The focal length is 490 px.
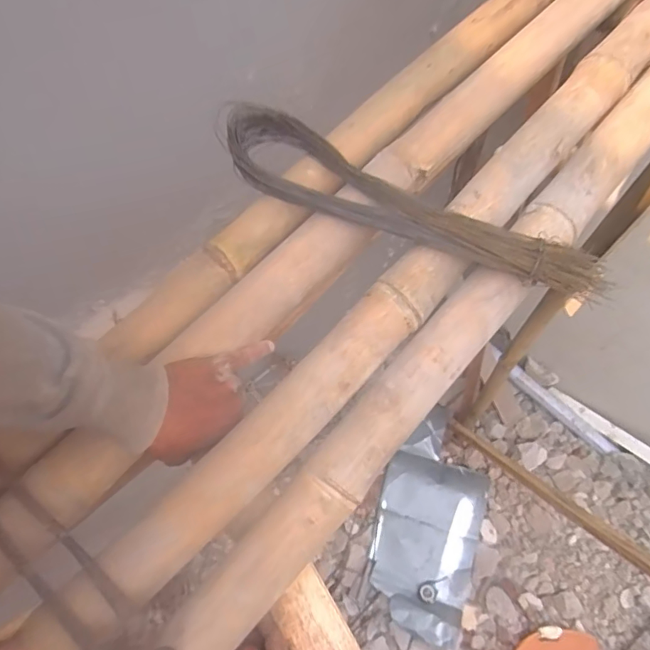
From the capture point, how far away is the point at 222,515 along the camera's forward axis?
1.410ft

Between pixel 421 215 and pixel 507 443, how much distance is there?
76.98 inches

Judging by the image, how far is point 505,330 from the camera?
2097 millimetres

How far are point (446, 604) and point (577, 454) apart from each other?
0.851 metres

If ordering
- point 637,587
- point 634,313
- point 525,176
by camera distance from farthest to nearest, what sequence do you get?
point 637,587
point 634,313
point 525,176

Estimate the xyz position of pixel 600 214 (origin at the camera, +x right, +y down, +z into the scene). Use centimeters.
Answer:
(56.0, -22.5, 100.5)

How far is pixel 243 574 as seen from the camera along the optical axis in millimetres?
418

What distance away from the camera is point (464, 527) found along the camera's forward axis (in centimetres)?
206.9

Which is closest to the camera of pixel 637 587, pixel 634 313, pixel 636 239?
pixel 636 239

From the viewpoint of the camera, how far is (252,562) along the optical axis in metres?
0.422

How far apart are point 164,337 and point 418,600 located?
1864 millimetres

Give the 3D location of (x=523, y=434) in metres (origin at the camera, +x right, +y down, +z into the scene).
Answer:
(0.895, 0.493, 2.236)

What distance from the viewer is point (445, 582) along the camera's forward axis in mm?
2025

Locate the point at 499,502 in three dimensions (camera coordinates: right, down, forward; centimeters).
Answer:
(75.1, 76.4, 213.0)

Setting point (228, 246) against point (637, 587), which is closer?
point (228, 246)

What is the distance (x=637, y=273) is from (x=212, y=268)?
1.522 meters

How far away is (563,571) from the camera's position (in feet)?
6.360

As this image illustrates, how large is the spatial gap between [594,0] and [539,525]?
1.961 metres

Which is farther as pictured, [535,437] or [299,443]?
[535,437]

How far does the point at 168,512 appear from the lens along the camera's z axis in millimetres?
424

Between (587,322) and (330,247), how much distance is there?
5.397 feet

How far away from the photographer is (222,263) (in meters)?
0.515

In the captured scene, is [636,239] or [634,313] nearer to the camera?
[636,239]
